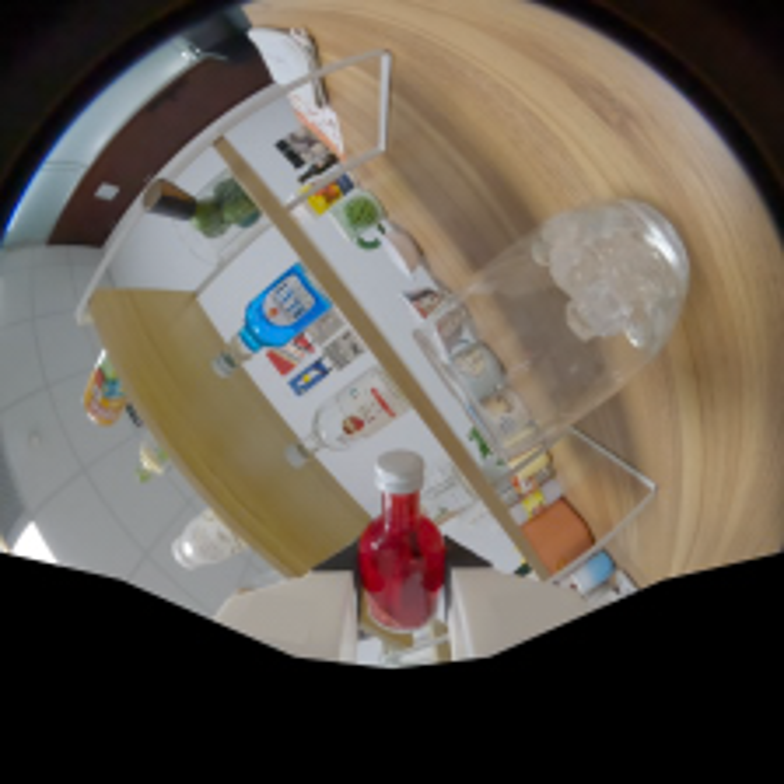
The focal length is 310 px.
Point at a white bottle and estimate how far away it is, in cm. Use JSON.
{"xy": [372, 400], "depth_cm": 19.2}
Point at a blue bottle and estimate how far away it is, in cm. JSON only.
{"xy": [288, 302], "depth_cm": 17.2}
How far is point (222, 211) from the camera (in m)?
0.146
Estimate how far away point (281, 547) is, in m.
0.221
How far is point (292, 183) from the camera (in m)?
1.669
